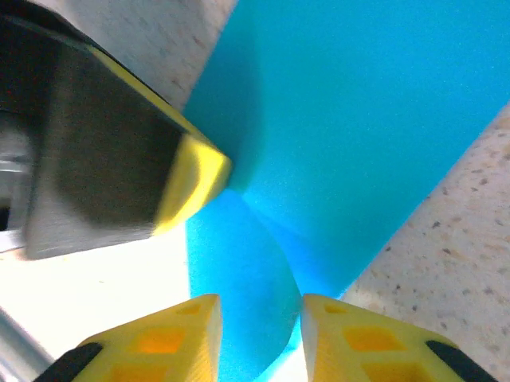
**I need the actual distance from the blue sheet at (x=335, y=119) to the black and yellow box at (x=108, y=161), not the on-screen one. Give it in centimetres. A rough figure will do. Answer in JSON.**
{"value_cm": 8}

